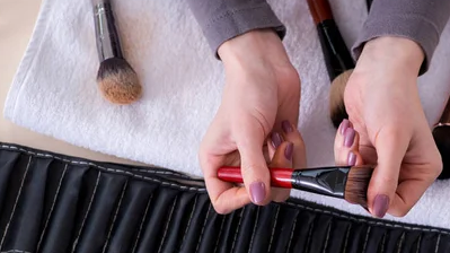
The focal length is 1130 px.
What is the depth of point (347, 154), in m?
0.80
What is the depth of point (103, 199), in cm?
87.6
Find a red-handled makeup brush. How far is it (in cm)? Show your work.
Pixel: (316, 181)
Edge pixels: (217, 173), (368, 185)
Size in the image = sqrt((368 - 217)^2 + (185 - 173)^2) = 151 px
Real size ≈ 10.1 cm
Depth = focal length * real size / size in the image = 1130 * 10.1 / 151 = 75.6 cm
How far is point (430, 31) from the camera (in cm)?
83.6
